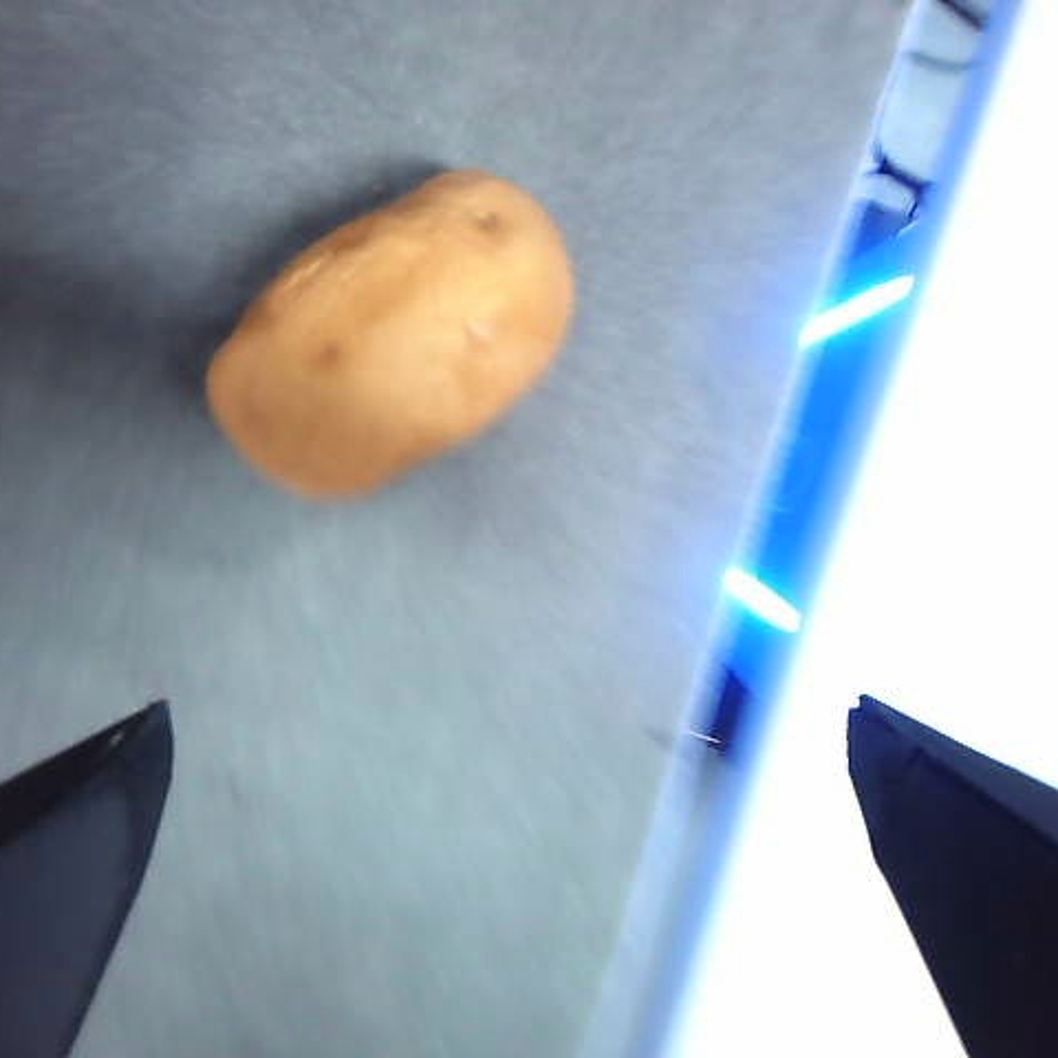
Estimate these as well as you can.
> need width of the potato near (x=411, y=325)
Answer in centimeters. Reply in plain English.
Just about 5.8 cm.
> Report the longest visible dimension of the potato near (x=411, y=325). Answer in centimeters. Reply in plain English.
Roughly 9.4 cm at its longest.
> What's the depth of the potato near (x=411, y=325) in this frame (centimeters)? Reply in plain English.
Estimated at 22.7 cm.
